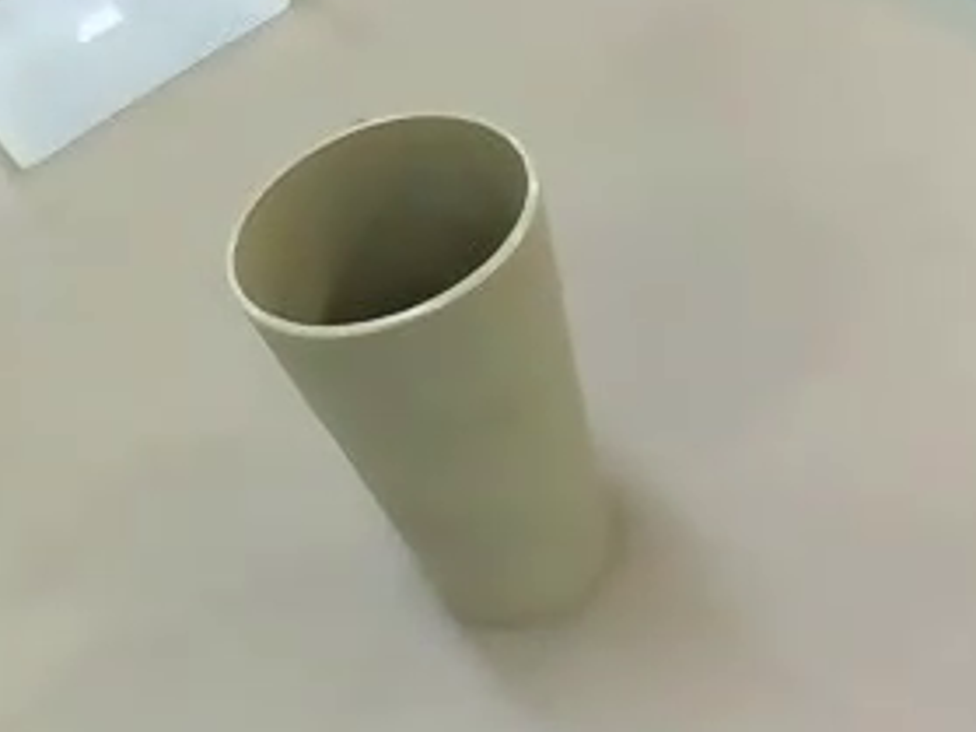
**What's the camera depth reading for the cup? In centimetres, please. Leave out the unit.**
31.4

**Can you estimate how wide the cup actually is? In centimetres, please. Leave out the unit.**
7.3

